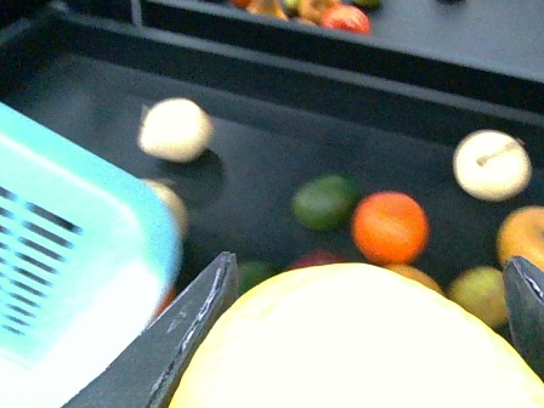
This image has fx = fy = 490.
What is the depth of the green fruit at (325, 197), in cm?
59.6
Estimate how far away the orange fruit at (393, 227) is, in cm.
52.2
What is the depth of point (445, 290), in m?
0.52
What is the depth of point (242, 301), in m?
0.08
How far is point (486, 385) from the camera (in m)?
0.06
